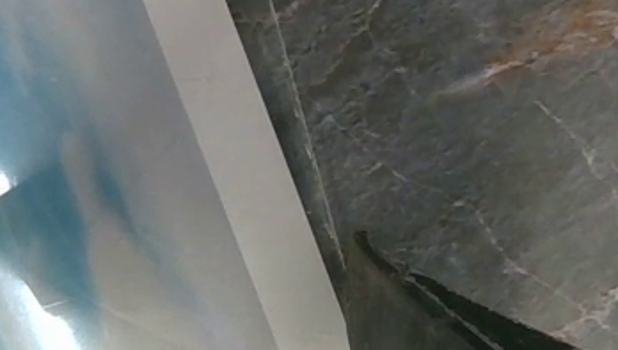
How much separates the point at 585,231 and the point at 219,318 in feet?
0.234

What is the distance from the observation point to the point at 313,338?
15.9 centimetres

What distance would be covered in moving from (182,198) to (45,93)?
0.035 m

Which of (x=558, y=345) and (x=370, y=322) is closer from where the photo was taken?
(x=558, y=345)

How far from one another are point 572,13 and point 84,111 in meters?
0.091

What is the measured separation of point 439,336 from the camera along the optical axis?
104mm

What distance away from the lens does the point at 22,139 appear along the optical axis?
0.150 m

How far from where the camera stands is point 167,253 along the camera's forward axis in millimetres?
155

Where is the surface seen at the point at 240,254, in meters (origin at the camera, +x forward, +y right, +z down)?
(0.155, -0.014, 0.016)

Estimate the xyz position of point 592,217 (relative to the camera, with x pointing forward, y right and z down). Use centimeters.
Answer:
(15.5, 5.1, 0.8)

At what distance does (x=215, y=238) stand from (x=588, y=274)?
0.231ft

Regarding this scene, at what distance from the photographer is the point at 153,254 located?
0.155 meters

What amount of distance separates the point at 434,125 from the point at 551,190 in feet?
0.081

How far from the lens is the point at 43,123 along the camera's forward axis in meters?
0.149

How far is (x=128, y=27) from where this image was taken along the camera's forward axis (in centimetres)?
14.5

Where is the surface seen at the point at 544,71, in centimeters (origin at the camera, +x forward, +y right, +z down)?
(14.9, 4.1, -1.9)

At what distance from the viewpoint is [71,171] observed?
15.1cm

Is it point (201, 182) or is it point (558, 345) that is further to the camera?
point (201, 182)

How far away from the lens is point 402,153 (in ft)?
0.501

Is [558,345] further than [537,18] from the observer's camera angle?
No

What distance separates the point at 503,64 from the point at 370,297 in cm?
5.0
